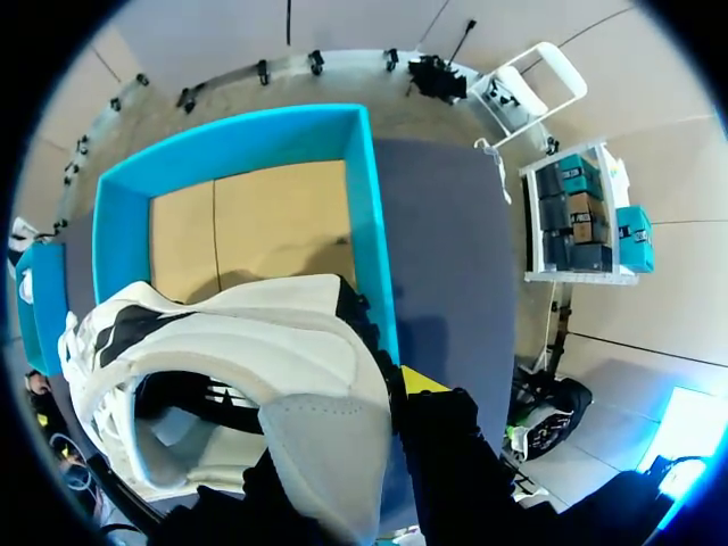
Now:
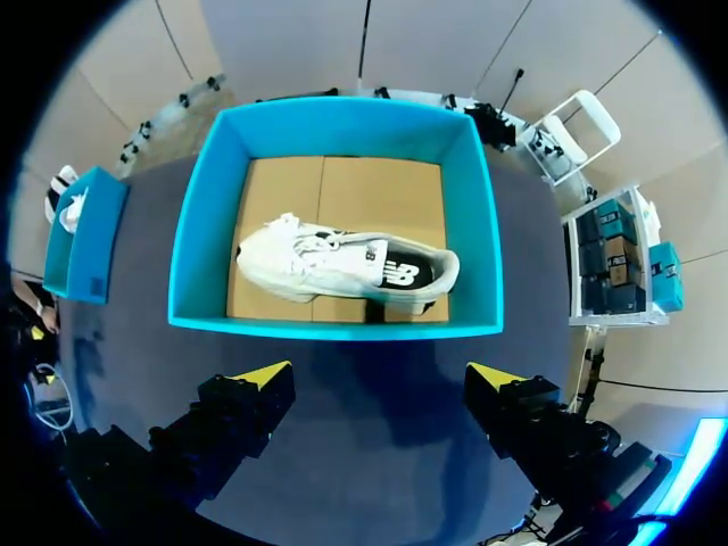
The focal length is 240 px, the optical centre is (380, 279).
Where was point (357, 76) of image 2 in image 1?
[286, 44]
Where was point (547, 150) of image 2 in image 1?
[503, 100]
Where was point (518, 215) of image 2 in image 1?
[448, 202]
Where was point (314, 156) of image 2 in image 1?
[205, 182]
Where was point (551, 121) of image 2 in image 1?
[506, 72]
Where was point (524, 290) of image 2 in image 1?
[456, 289]
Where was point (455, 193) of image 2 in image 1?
[355, 202]
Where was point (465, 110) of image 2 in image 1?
[410, 64]
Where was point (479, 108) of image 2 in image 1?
[425, 61]
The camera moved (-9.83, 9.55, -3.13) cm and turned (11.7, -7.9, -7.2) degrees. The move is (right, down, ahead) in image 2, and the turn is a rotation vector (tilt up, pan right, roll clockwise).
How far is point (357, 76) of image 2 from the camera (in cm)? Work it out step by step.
In image 1: (286, 44)
Lens distortion: too large to triangulate
Depth by eye ≈ 109.0 cm
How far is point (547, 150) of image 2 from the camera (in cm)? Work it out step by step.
In image 1: (503, 100)
Lens distortion: too large to triangulate
Depth by eye ≈ 147.7 cm
